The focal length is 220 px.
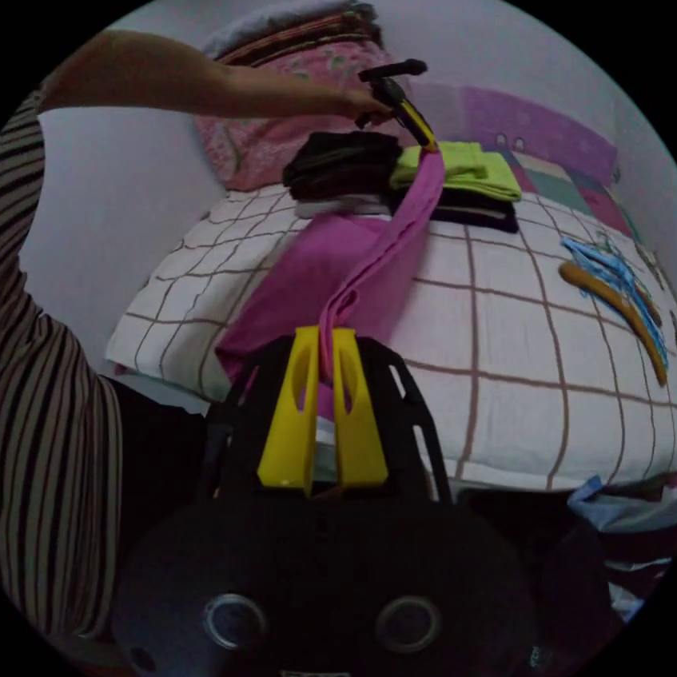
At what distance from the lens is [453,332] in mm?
465

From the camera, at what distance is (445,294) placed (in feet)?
1.71

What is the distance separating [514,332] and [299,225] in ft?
2.78

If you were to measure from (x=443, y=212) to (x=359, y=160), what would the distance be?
0.33 m

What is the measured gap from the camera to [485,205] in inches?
22.93

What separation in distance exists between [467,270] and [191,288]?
984 mm

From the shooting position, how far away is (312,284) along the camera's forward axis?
0.58 m

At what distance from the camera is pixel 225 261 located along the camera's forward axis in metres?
0.85

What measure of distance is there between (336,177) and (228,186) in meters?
1.06

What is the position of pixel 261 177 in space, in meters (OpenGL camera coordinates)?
(-0.455, 1.001, -1.149)

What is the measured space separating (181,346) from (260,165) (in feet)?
3.73

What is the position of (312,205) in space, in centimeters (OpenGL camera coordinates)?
(-10.0, 54.6, -84.2)

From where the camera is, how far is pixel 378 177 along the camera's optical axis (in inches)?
25.66

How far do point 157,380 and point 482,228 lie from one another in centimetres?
126.1

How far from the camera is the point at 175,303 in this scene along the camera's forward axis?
2.549 ft

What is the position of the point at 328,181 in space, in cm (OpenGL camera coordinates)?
(-3.2, 56.5, -71.0)

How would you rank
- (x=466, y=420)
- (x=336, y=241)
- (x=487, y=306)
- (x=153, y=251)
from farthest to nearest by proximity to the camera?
(x=153, y=251) > (x=336, y=241) > (x=487, y=306) > (x=466, y=420)

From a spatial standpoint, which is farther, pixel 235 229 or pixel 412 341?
pixel 235 229

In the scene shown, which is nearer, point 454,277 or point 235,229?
point 454,277

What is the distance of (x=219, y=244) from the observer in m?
0.97

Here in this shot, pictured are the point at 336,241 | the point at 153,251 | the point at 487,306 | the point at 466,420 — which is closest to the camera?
the point at 466,420

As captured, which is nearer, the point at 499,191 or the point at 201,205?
the point at 499,191

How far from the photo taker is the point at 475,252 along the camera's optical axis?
58.5cm
